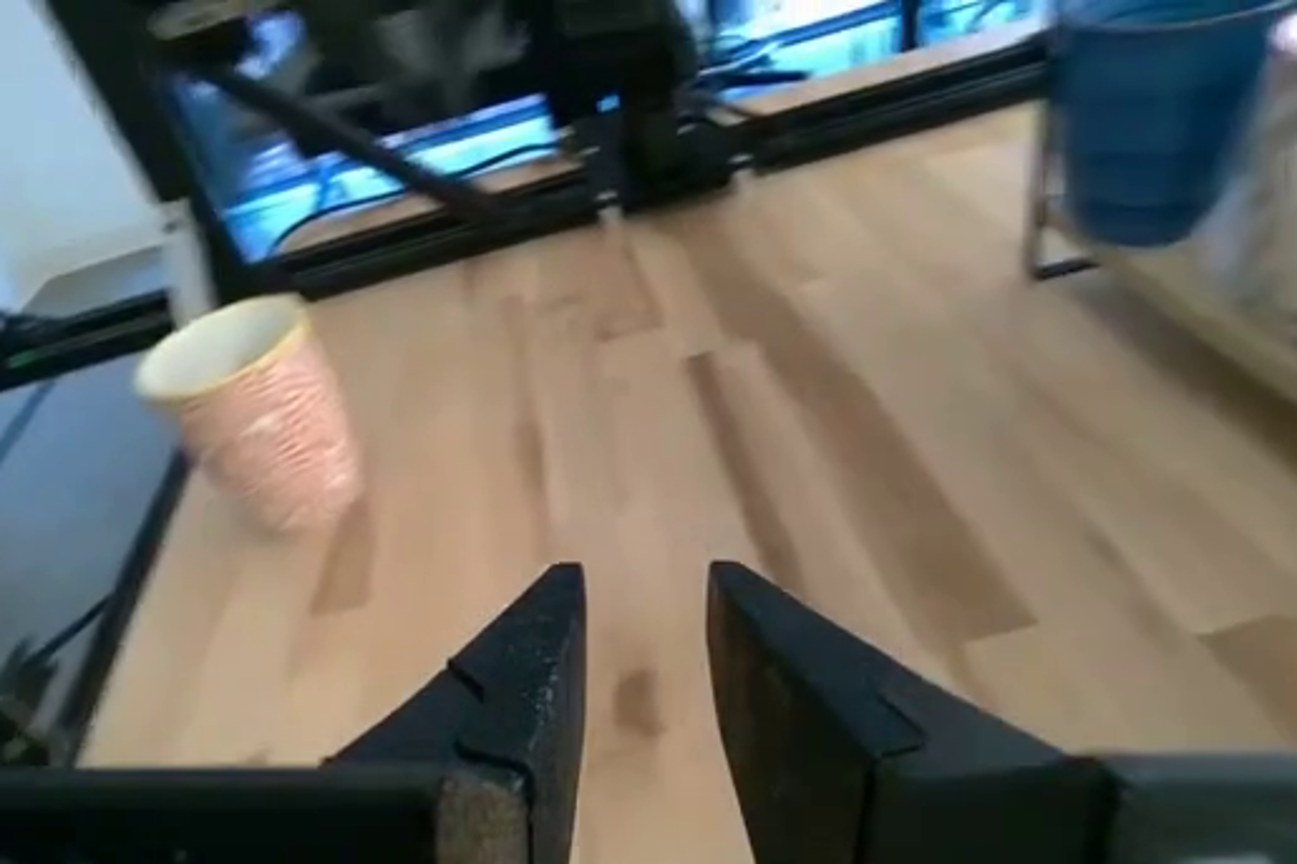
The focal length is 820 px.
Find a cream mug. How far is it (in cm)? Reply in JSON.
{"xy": [258, 401], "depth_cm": 38.7}
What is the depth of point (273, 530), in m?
0.45
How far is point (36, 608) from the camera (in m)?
0.44
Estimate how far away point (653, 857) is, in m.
0.27
